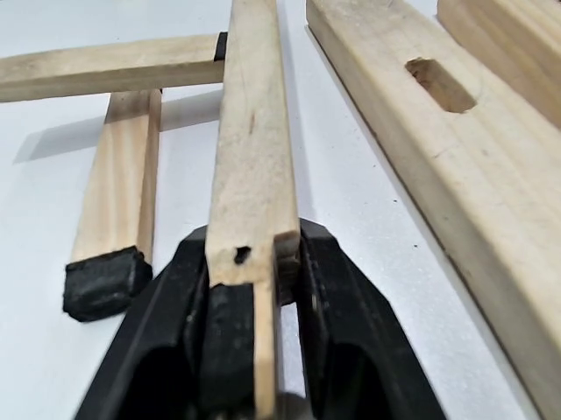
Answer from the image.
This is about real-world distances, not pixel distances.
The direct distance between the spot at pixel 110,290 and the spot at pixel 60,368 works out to 2.8 cm.
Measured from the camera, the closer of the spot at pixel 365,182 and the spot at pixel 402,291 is the spot at pixel 402,291.
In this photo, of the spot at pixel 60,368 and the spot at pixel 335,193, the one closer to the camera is the spot at pixel 60,368.
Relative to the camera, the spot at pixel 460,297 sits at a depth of 8.6 cm.
